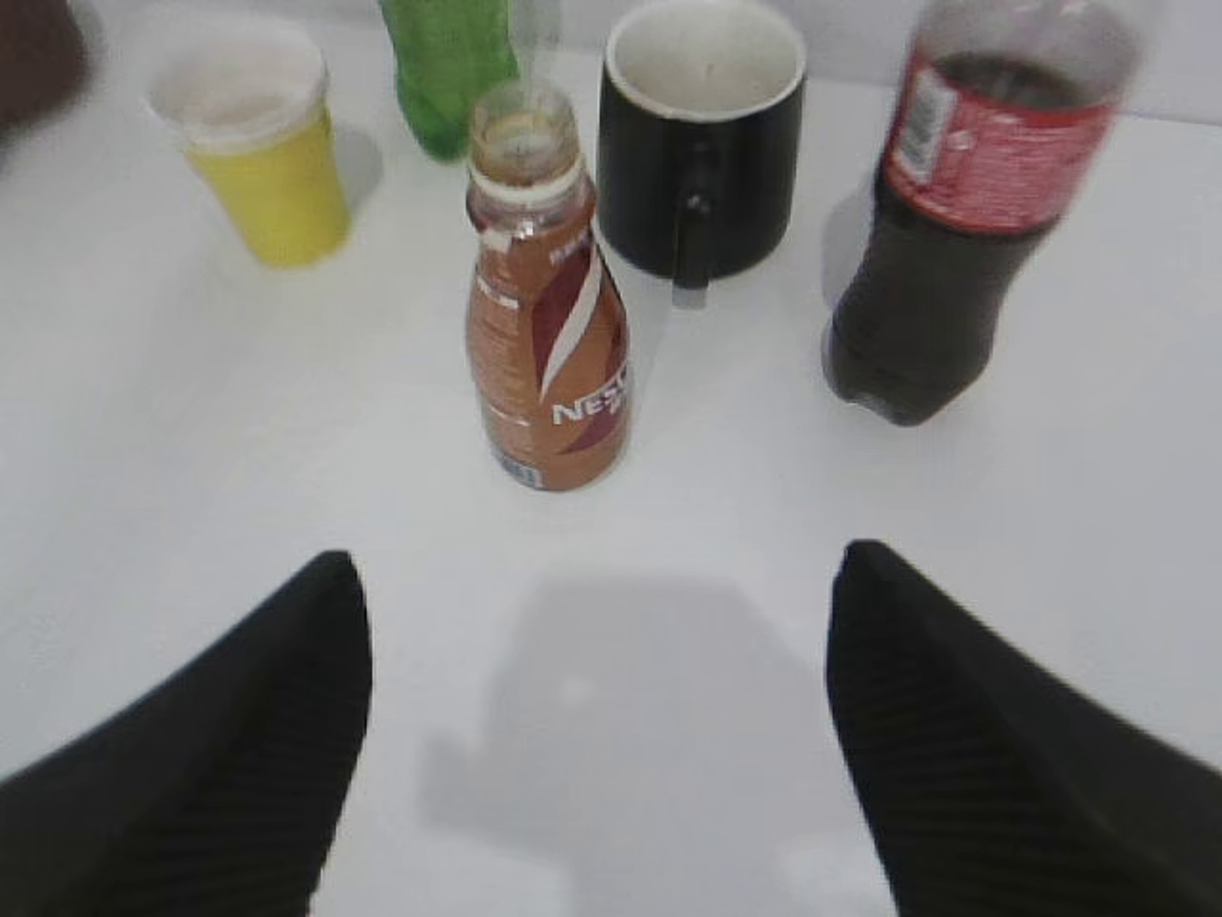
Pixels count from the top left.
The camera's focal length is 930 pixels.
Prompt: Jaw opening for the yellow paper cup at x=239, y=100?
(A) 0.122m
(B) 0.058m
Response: (B)

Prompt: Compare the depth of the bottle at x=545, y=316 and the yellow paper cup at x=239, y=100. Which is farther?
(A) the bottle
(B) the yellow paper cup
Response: (B)

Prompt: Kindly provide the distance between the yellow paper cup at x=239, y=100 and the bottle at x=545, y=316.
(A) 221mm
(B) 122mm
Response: (A)

